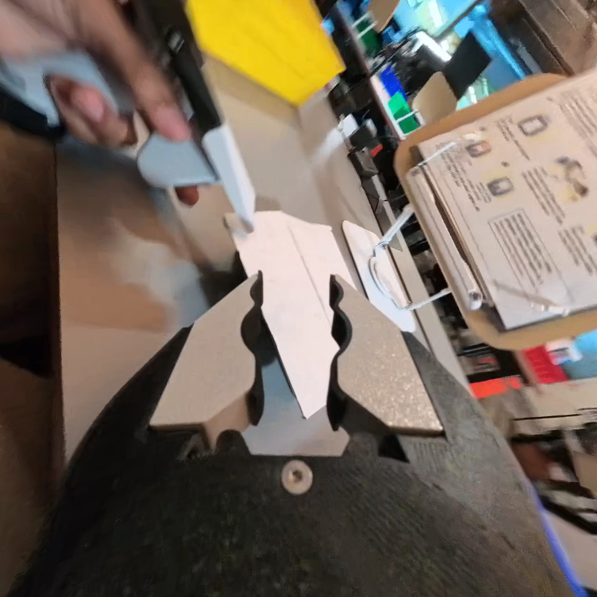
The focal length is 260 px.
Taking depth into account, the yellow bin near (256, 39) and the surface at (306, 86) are 5.8 in apart.
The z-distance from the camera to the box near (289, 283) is 7.6 in.
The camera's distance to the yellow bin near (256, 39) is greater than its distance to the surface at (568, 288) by 2.5 in.
